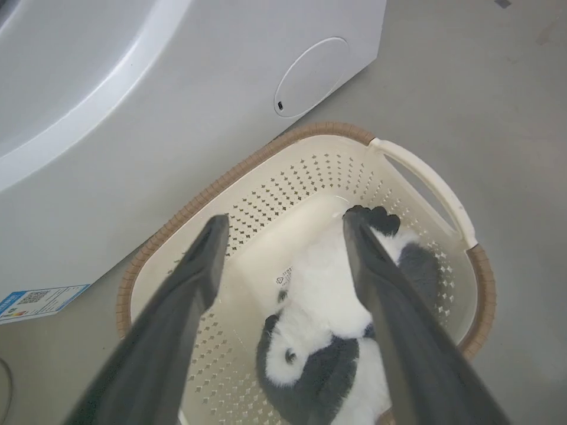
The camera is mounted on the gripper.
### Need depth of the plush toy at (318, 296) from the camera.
approximately 262 millimetres

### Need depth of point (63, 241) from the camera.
approximately 310 millimetres

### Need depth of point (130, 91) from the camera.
approximately 212 millimetres

